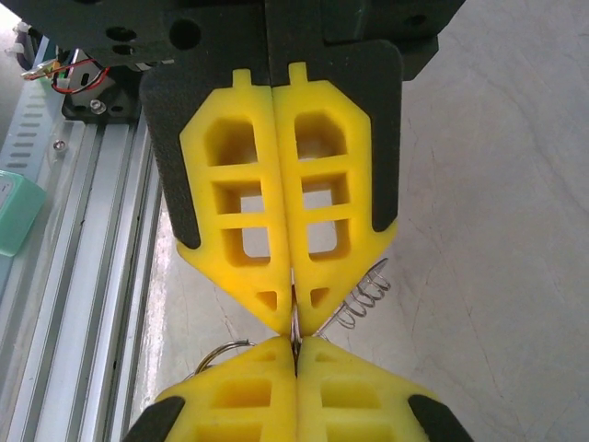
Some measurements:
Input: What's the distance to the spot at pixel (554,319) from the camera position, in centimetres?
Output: 28.4 cm
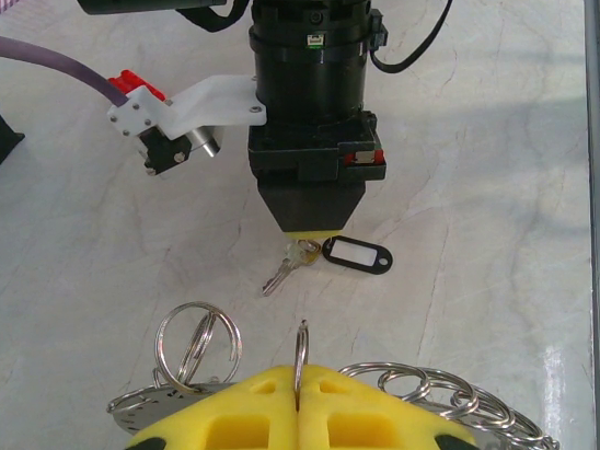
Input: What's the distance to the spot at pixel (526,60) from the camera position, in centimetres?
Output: 40.8 cm
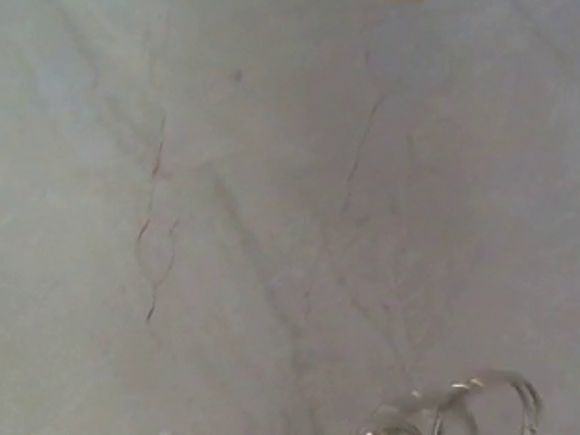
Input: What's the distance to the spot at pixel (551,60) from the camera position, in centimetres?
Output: 35.6 cm
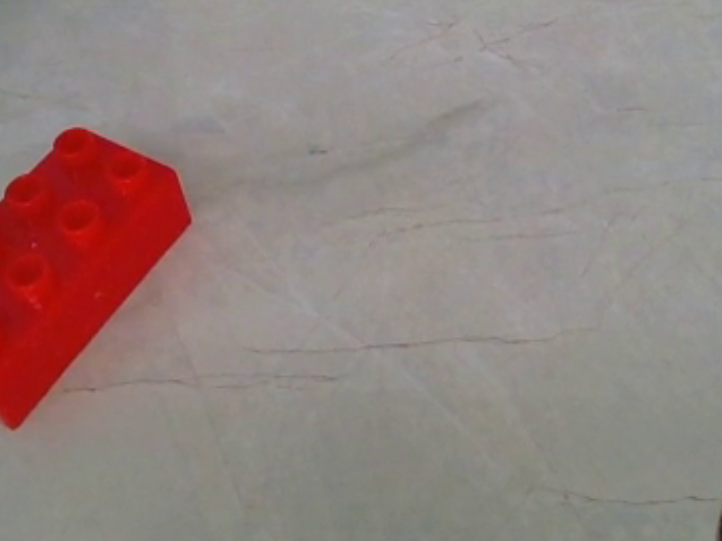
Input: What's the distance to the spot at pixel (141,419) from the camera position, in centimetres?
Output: 17.3 cm
